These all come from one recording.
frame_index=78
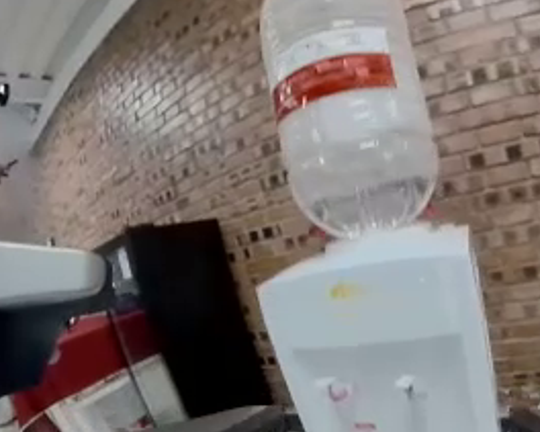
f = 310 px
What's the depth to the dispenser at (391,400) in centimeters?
approx. 36.0 centimeters
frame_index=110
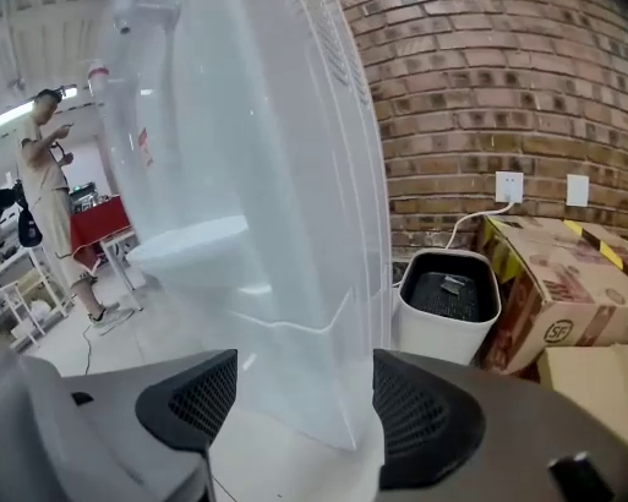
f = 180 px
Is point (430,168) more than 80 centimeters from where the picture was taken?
nope
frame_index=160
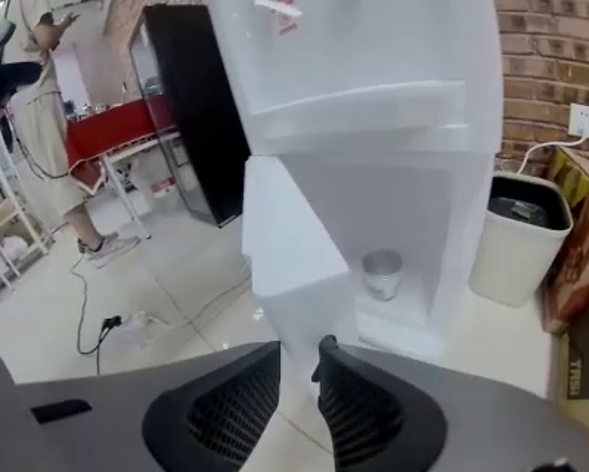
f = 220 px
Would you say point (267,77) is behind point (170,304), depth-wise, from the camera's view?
nope
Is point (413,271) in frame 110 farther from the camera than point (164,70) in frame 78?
nope
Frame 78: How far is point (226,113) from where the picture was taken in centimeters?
approx. 131.1 centimeters
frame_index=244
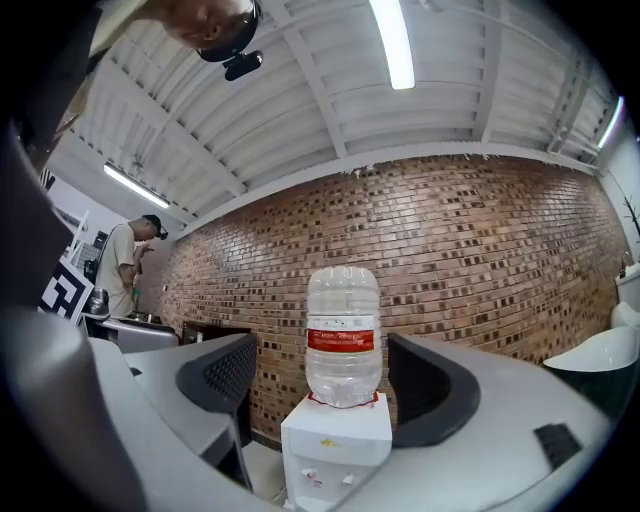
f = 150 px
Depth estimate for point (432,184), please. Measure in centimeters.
approx. 101.1 centimeters
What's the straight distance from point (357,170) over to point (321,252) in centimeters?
approx. 89.1 centimeters
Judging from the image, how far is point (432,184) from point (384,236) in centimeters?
approx. 65.7 centimeters
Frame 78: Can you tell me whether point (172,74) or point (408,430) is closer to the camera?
point (408,430)
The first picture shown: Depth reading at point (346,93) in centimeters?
approx. 38.9 centimeters
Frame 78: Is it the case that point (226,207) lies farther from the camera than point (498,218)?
yep
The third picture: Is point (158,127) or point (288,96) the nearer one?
point (288,96)
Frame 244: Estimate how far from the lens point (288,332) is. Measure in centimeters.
approx. 100.4 centimeters
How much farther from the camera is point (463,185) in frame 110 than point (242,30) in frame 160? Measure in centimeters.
25.5 centimeters
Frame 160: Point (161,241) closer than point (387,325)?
nope
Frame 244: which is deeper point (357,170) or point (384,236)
point (357,170)
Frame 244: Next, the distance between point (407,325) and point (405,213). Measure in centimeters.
approx. 77.2 centimeters
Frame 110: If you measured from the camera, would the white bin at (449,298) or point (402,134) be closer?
the white bin at (449,298)
